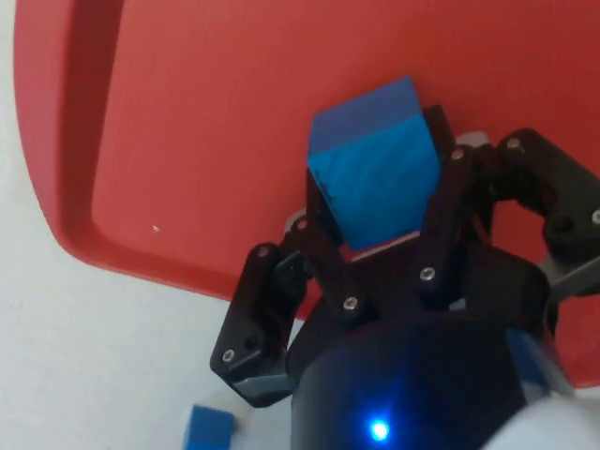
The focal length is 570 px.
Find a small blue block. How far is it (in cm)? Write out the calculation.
Position in the image: (209, 431)
Endpoints: (187, 427), (231, 435)
Size in the image = sqrt((231 - 187)^2 + (435 - 427)^2) = 45 px
Actual size: about 3.0 cm
Depth = focal length * actual size / size in the image = 570 * 3.0 / 45 = 38.0 cm
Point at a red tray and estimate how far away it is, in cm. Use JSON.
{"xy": [165, 112], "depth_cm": 27.6}
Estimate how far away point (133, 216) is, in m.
0.310
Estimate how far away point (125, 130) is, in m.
0.281
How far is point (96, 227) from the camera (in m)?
0.313
